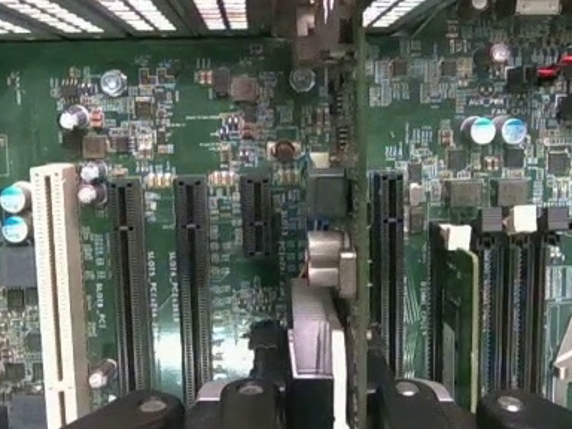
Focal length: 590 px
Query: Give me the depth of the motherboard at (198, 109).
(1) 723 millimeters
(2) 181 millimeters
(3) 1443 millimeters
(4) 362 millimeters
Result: (2)
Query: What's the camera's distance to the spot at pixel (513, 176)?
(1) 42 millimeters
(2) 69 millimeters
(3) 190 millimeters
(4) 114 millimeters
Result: (3)
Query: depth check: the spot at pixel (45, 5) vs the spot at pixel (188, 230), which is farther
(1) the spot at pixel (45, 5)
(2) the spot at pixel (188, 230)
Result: (2)
